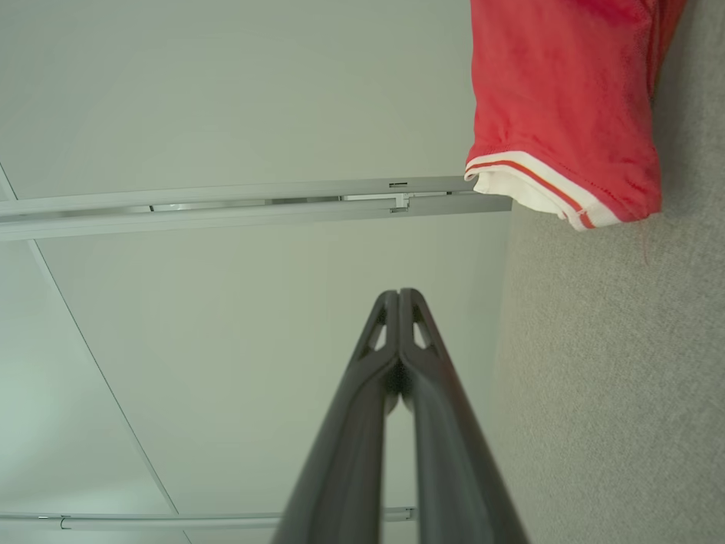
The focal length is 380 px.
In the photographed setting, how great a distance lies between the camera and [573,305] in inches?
8.55

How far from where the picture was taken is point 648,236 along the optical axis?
0.505 feet

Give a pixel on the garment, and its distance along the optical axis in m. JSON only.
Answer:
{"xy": [563, 103], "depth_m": 0.149}

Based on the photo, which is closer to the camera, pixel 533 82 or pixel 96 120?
pixel 533 82

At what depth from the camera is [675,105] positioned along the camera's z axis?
133 millimetres

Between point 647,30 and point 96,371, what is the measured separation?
80.9 centimetres

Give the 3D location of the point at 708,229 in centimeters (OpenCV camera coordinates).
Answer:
(12.4, -1.5, 12.5)

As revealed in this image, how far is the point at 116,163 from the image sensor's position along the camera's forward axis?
46.9 cm

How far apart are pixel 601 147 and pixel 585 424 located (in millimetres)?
163

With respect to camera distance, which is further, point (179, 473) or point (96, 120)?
point (179, 473)

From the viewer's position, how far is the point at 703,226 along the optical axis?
127 mm

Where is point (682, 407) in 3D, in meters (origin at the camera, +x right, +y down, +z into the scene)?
(0.131, 0.056, 0.144)

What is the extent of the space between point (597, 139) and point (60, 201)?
0.583 metres

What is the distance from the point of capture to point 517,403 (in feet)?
1.085

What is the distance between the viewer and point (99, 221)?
495 millimetres

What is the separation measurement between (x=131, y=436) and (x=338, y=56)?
2.302ft

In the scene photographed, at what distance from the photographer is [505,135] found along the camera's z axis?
19.3cm

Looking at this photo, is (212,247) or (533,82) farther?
(212,247)
